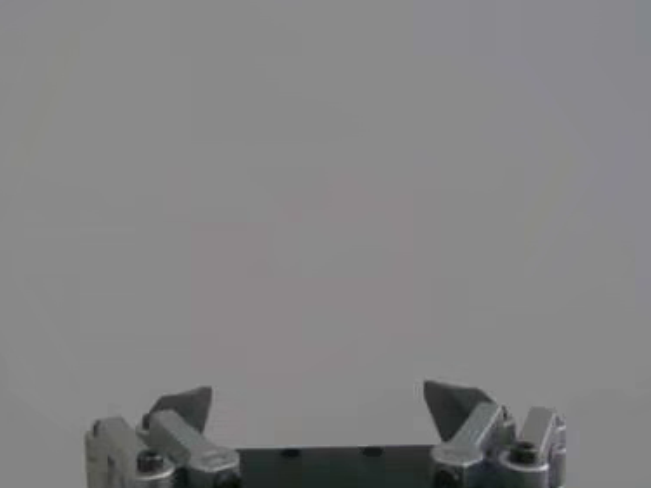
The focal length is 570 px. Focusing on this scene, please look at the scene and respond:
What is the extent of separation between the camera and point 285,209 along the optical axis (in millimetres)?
441

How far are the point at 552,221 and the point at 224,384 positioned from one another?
0.279m

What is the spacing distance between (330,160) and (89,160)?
186mm

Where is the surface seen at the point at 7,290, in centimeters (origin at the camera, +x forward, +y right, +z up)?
(40.9, -23.3, -3.4)

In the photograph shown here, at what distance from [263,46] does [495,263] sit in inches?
9.64

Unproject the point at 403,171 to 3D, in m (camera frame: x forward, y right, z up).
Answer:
(0.440, 0.059, 0.055)

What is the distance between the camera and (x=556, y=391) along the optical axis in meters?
0.429

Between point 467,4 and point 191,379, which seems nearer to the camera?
point 191,379

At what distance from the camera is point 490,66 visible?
1.482 feet

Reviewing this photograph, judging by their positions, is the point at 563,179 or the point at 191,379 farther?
the point at 563,179

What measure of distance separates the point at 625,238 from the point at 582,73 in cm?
13.4

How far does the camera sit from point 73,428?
15.07 inches

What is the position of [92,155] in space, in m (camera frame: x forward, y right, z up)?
(0.440, -0.180, 0.068)

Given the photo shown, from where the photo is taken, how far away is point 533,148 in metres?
0.453

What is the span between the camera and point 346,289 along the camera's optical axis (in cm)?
42.7

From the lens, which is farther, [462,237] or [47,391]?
[462,237]

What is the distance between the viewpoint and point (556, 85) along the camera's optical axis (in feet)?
1.497

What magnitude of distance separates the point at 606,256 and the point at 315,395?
0.833 feet

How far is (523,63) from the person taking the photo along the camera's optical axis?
454mm

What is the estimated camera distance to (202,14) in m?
0.446

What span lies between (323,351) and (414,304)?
0.077 meters
